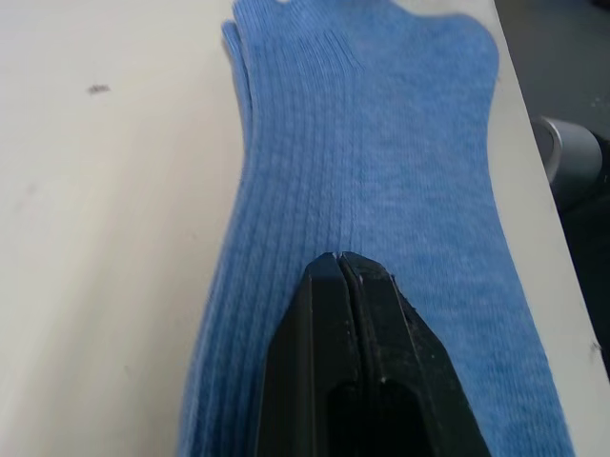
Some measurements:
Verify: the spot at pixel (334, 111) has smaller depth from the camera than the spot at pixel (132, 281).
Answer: no
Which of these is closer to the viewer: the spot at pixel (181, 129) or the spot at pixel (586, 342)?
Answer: the spot at pixel (586, 342)
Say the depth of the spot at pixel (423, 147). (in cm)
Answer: approx. 11.8 centimetres
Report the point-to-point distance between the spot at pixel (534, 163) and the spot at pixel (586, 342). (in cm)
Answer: approx. 5.8 centimetres
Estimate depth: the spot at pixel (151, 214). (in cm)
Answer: approx. 10.5 centimetres
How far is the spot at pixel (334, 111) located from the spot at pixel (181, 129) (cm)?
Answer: approx. 4.9 centimetres
